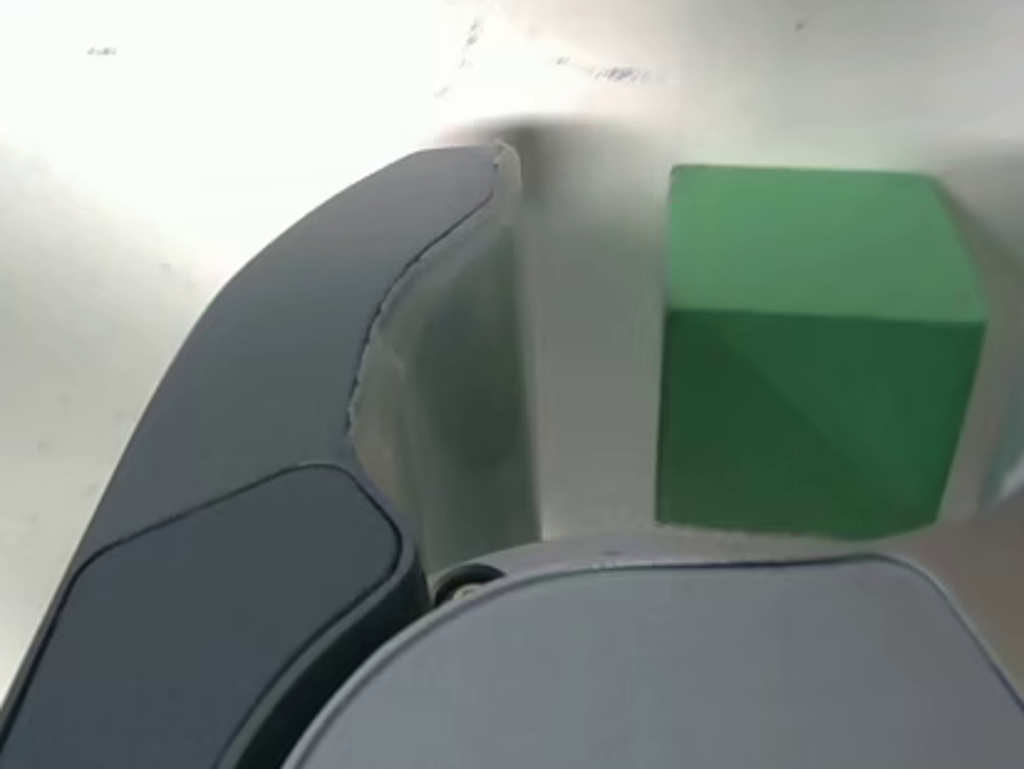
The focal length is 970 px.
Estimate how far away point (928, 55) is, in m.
0.139
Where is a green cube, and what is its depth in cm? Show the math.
Location: (821, 353)
Edges: (662, 345), (977, 361)
Apparent size = √((977 − 662)² + (361 − 345)²) = 315 px
Actual size ≈ 3.7 cm
Distance = focal length × actual size / apparent size = 970 × 3.7 / 315 = 11.4 cm
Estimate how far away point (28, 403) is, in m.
0.210
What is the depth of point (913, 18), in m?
0.136
